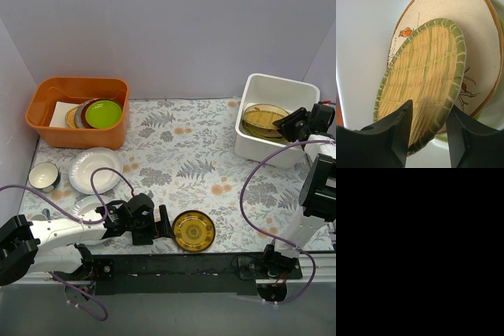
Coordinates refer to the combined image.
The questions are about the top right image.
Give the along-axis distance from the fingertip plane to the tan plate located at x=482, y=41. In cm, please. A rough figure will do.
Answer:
4 cm.
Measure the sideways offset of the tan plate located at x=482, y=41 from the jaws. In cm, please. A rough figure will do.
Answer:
Right by 5 cm.
